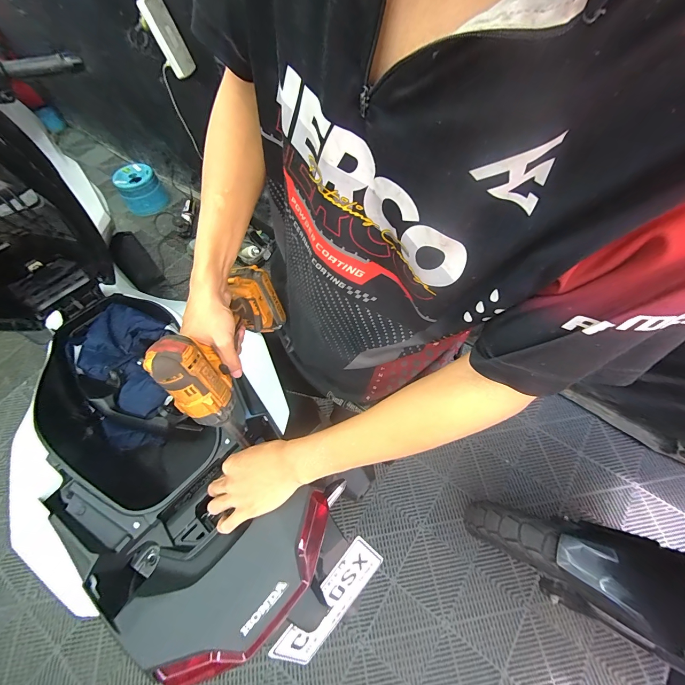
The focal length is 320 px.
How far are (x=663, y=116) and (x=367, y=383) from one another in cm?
37.0

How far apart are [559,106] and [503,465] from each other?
1394 mm

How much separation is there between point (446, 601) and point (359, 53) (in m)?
1.404

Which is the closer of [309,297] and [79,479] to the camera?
[309,297]

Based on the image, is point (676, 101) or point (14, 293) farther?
point (14, 293)

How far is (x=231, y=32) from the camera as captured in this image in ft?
1.008

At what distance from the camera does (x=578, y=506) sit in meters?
1.183

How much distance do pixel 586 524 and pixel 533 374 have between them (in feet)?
3.166

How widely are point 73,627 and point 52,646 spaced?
6.9 cm

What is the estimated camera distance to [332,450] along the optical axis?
35.7 cm

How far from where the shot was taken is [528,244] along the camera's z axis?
200 mm

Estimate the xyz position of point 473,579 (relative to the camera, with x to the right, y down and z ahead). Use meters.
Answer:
(0.452, 0.818, 1.091)

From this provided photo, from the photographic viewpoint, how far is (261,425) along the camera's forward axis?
1.713 feet

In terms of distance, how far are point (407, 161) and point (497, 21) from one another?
8.6 cm

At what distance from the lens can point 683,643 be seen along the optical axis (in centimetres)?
62.2

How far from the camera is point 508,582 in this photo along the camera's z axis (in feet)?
3.539

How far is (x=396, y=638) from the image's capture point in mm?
1022

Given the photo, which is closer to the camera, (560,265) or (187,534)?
(560,265)

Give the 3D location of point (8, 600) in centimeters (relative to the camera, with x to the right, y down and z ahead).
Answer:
(-114.5, 88.8, 109.4)

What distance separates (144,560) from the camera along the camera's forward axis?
0.445m

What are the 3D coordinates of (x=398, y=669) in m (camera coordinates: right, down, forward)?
(0.175, 1.018, 0.985)

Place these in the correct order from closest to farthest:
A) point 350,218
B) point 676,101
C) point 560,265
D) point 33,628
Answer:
point 676,101 < point 560,265 < point 350,218 < point 33,628

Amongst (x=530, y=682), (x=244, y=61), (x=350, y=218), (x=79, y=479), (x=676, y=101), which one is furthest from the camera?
(x=530, y=682)
